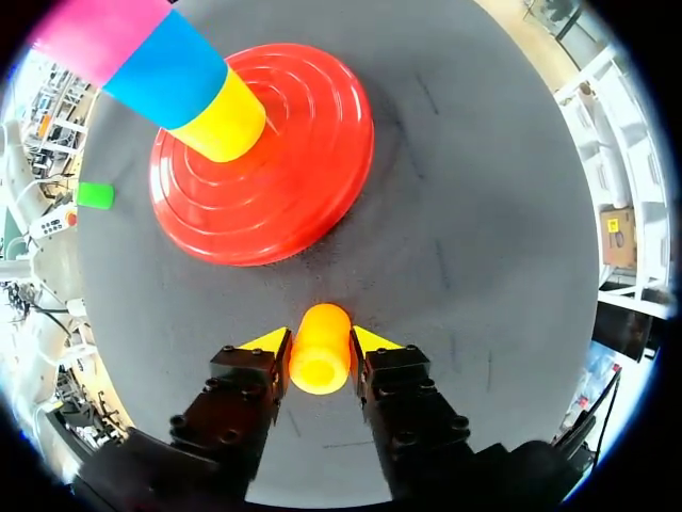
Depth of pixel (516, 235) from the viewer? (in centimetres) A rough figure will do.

12 centimetres

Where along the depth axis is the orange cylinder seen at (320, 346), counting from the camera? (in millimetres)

86 millimetres

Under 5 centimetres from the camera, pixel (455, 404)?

No

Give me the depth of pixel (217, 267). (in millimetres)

145 millimetres

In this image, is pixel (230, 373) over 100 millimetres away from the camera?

No

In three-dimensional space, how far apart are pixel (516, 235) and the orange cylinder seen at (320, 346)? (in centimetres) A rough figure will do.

14 centimetres

